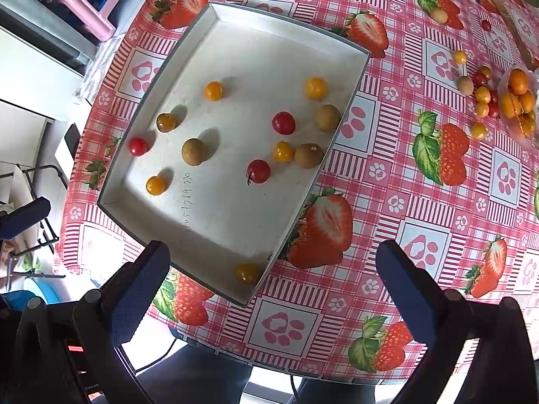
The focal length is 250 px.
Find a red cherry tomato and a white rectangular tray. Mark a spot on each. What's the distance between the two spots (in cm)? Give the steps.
Red cherry tomato: pixel (259, 171), depth: about 23.5 cm
White rectangular tray: pixel (217, 223), depth: about 25.3 cm
Offset in the image plane: about 7.2 cm
Depth offset = 25.3 - 23.5 = 1.8 cm
Total distance = sqrt(offset in the image plane^2 + depth offset^2) = sqrt(7.2^2 + 1.8^2) = 7.4 cm
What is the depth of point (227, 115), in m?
0.264
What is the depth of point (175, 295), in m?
0.254
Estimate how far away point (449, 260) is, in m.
0.225
